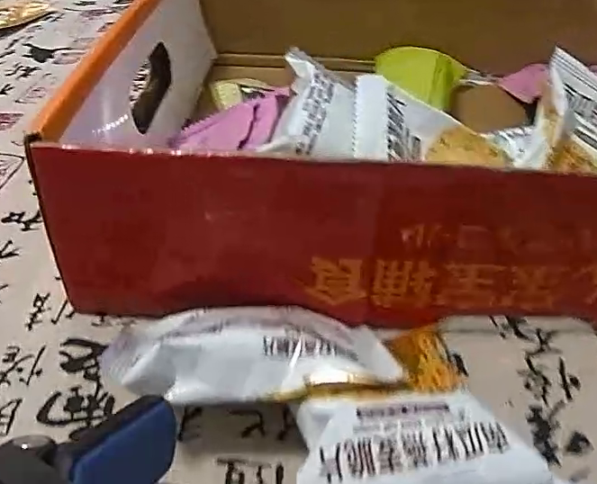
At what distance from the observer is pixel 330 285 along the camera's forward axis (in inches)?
8.67

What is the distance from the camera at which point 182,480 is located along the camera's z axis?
0.604 feet

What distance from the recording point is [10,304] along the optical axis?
240 millimetres

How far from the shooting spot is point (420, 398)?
0.173 meters

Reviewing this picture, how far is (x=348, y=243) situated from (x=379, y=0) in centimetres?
22.8

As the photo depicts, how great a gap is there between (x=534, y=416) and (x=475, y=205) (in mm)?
72

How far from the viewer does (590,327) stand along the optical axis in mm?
233

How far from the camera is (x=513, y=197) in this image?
192mm

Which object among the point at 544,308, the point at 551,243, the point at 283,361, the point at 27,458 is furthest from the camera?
the point at 544,308

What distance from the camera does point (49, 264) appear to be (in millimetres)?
259

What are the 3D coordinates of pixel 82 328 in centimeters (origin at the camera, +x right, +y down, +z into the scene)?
(-7.8, 3.1, 23.2)

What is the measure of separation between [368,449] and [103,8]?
18.22 inches

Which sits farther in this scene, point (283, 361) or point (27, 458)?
point (283, 361)

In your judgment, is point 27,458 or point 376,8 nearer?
point 27,458

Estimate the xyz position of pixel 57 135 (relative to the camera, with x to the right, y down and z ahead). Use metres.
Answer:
(-0.079, -0.034, 0.206)

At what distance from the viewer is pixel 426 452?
0.161 meters

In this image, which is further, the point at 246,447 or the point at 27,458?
the point at 246,447

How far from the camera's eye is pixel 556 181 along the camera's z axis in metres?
0.186

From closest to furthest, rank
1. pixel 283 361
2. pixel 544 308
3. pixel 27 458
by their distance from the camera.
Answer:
pixel 27 458 → pixel 283 361 → pixel 544 308

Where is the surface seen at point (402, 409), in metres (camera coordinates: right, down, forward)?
(0.026, 0.043, 0.169)

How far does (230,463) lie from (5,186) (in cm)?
18.9

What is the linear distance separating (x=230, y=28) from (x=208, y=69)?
0.029 m

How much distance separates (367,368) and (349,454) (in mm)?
27
